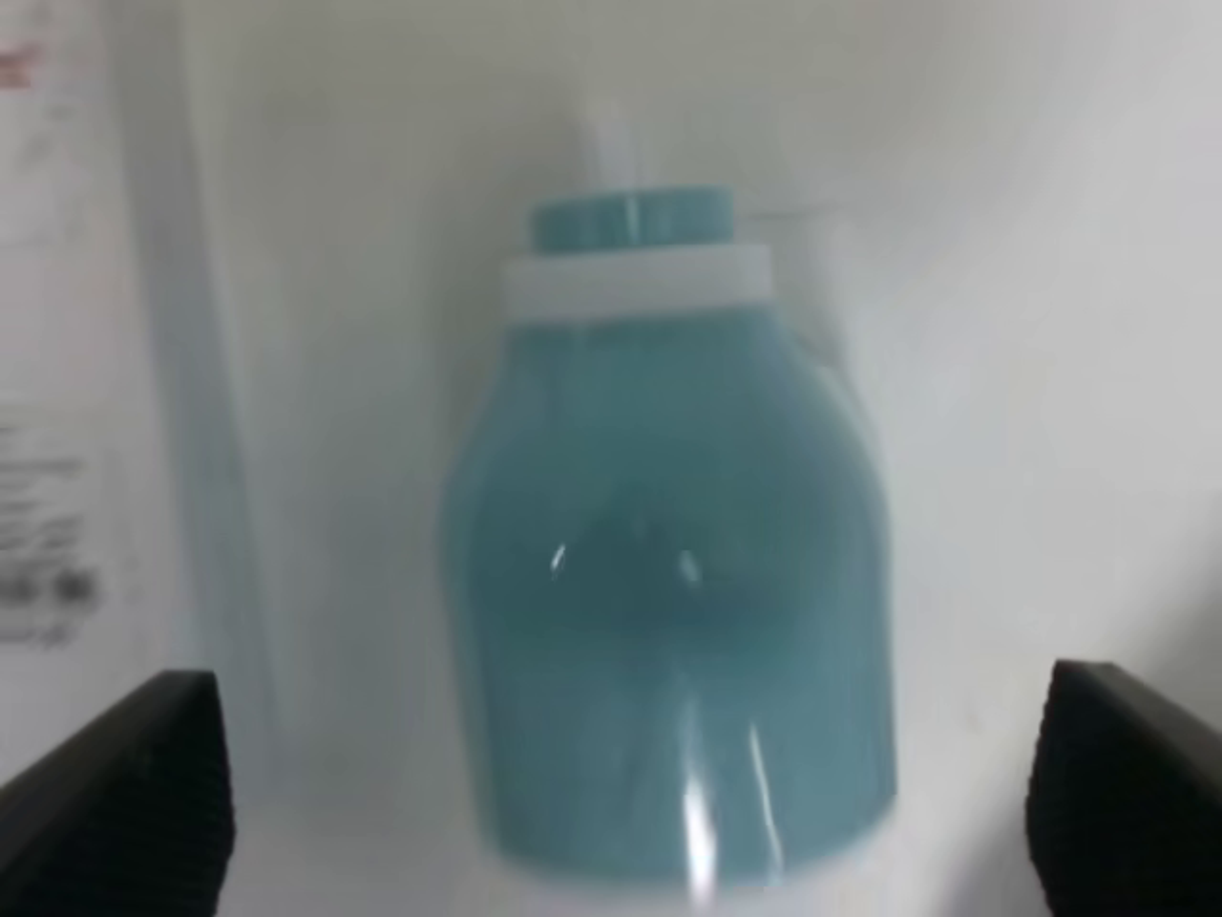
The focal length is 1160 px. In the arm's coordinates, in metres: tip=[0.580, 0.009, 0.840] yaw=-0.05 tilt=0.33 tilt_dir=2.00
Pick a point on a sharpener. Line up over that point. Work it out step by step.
Sharpener: at (669, 572)
Spot straight below the gripper: (687, 577)
Offset right in the picture ≈ -0.003 m
Offset up in the picture ≈ 0.001 m
Picture right, in the arm's axes = (cos(yaw), sin(yaw)) = (cos(-0.05), sin(-0.05)) = (0.999, -0.050)
Picture up, in the arm's axes = (-sin(yaw), cos(yaw)) = (0.050, 0.999)
Move = offset right · picture right + offset up · picture up = -0.003 · (0.999, -0.050) + 0.001 · (0.050, 0.999) = (-0.003, 0.001) m
Target = tip + move = (0.580, 0.009) + (-0.003, 0.001) = (0.577, 0.010) m
Length of the move = √((-0.003)² + 0.001²) = 0.003 m
Lined up before the move (within 0.02 m)? 0.003 < 0.02, so yes
